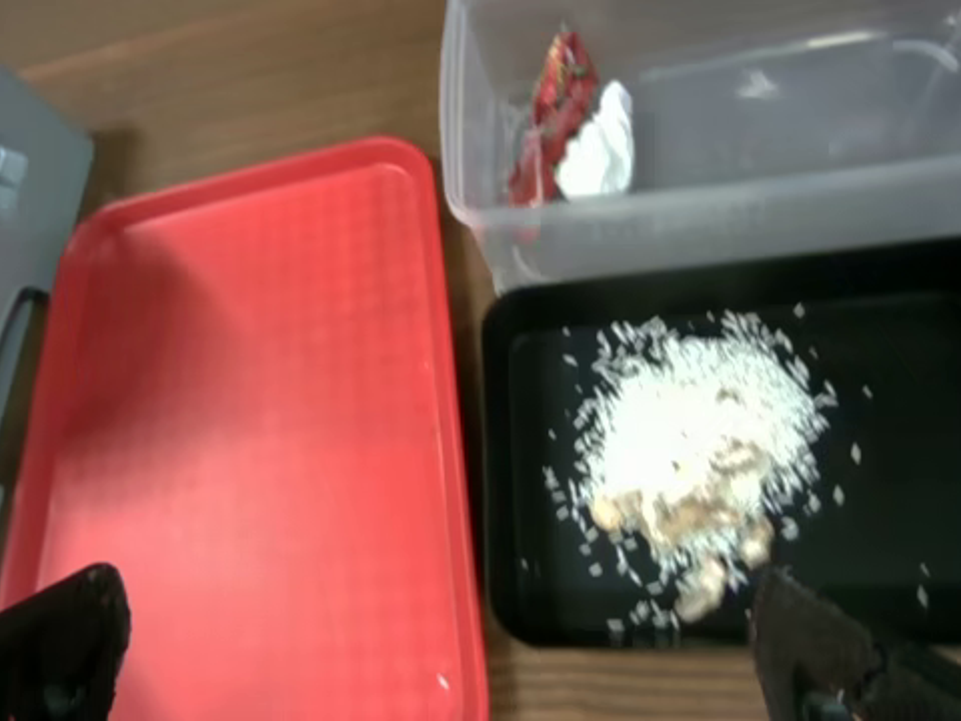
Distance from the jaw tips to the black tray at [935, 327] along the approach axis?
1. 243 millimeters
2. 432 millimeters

1

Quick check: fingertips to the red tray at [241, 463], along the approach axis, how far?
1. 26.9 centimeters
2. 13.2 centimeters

1

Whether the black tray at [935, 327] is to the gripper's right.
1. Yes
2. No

1

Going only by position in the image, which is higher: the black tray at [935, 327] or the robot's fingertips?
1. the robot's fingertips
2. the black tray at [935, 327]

2

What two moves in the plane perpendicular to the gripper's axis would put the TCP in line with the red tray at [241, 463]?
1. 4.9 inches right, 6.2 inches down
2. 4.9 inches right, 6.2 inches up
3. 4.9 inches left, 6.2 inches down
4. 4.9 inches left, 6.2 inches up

3

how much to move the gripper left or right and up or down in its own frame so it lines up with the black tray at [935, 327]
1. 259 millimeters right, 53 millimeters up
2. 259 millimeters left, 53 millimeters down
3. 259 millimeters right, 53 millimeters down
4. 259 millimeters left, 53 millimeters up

3

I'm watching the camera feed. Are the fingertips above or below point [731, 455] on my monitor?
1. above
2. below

2

